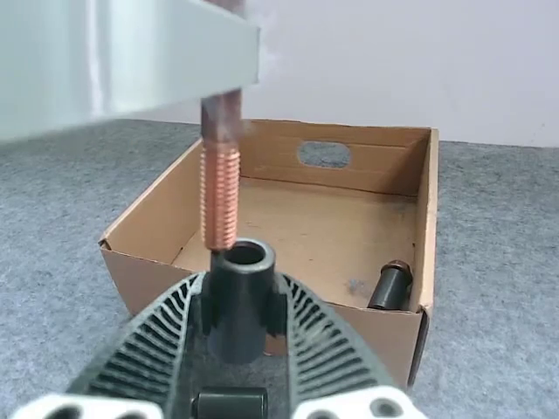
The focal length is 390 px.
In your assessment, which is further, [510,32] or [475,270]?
[510,32]

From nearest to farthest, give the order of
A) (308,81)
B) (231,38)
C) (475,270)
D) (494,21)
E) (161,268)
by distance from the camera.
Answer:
(231,38) → (161,268) → (475,270) → (494,21) → (308,81)

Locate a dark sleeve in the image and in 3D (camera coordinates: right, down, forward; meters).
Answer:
(238, 305), at (-0.014, 0.027, 0.112)

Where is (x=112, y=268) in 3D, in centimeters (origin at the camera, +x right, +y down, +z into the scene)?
(-10.6, 3.6, 24.1)

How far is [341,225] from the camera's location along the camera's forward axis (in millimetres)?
335

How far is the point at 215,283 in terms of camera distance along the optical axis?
11.3 cm

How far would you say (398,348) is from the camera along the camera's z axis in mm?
196

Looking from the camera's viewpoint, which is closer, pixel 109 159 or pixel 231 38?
pixel 231 38

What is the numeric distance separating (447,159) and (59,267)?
38.0 cm

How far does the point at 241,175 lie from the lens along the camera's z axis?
0.40m

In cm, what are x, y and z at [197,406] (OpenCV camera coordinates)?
(-4.5, 10.0, 20.2)

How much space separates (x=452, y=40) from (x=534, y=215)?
184 millimetres

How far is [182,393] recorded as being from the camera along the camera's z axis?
8.5 cm

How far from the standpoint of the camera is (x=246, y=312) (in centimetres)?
11.4

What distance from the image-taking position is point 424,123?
0.44 meters

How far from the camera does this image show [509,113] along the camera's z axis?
16.04 inches

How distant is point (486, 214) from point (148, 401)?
1.078 ft

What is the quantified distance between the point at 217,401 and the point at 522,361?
6.82 inches
